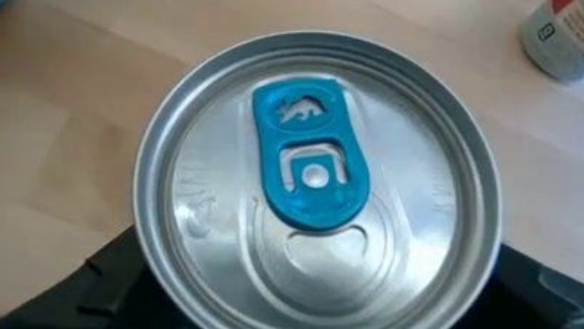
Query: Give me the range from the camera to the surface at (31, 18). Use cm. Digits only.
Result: 22.2
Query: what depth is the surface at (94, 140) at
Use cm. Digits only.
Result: 20.9
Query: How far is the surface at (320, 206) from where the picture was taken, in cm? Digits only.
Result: 7.3
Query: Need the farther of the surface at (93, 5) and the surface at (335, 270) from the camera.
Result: surface at (93, 5)
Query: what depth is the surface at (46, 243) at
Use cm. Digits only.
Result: 18.6
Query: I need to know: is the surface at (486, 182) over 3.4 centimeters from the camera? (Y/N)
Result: Y
